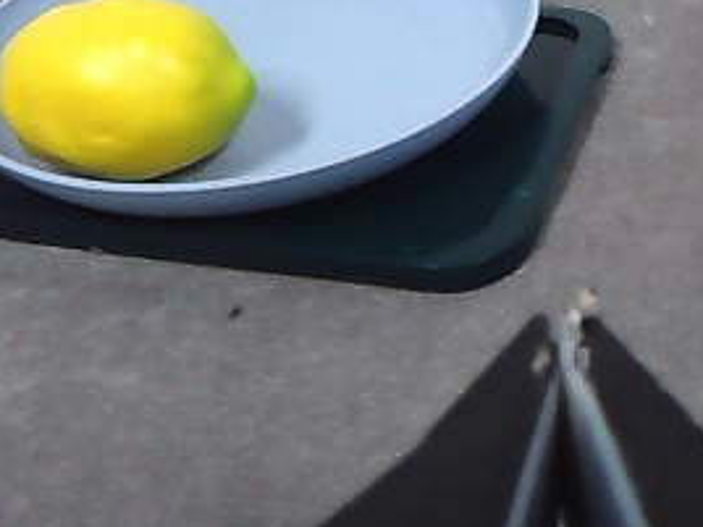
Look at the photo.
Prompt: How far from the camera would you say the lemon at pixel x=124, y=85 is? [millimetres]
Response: About 354 millimetres.

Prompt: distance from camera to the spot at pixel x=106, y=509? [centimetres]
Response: About 29.6 centimetres.

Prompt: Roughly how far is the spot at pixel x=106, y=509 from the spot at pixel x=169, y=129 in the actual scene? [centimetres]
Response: About 11.5 centimetres.

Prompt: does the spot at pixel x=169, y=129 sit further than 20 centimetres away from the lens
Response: Yes.

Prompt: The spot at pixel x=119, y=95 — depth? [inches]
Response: About 13.9 inches.

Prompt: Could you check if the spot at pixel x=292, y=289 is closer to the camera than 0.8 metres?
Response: Yes.

